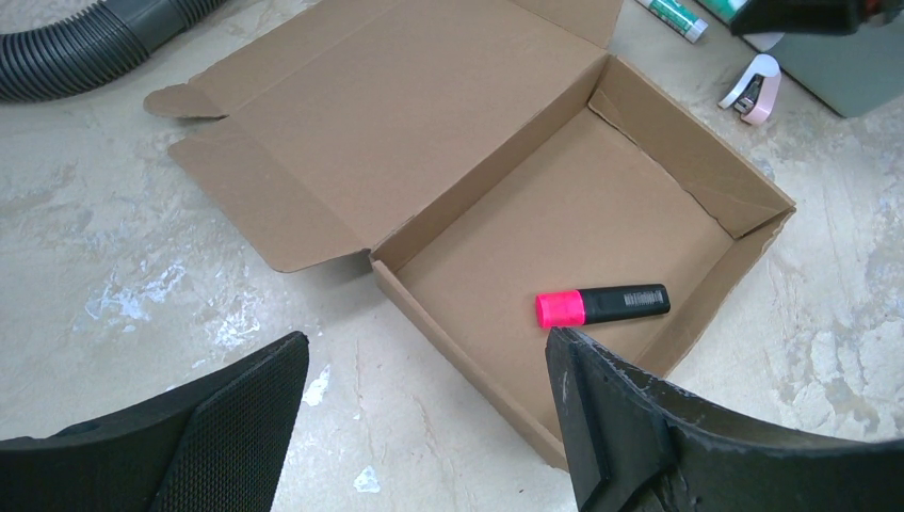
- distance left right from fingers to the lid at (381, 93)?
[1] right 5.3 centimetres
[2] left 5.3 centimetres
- 2
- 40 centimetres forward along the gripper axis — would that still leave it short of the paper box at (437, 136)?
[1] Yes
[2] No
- 2
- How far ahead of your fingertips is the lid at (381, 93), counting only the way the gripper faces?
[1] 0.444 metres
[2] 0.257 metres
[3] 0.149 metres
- 2
